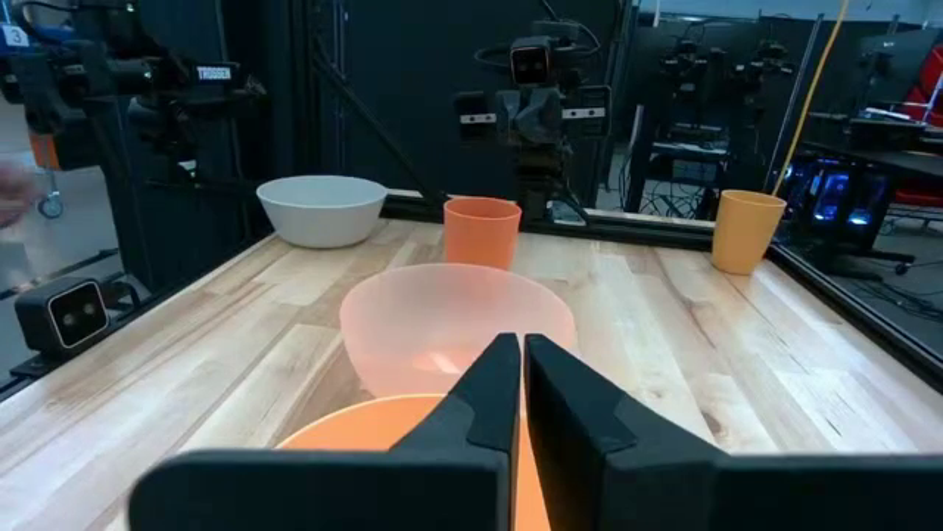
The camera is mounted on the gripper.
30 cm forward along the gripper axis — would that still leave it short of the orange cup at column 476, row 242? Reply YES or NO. YES.
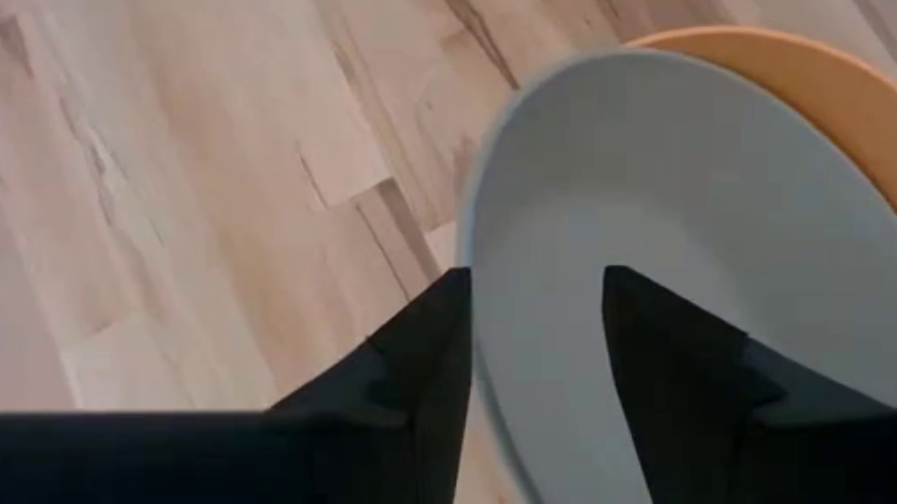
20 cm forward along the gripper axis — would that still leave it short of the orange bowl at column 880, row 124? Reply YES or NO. NO.
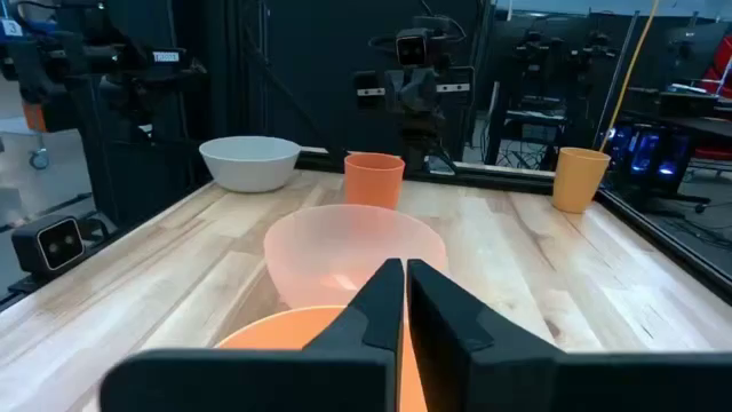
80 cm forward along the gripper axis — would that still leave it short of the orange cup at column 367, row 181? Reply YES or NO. NO.
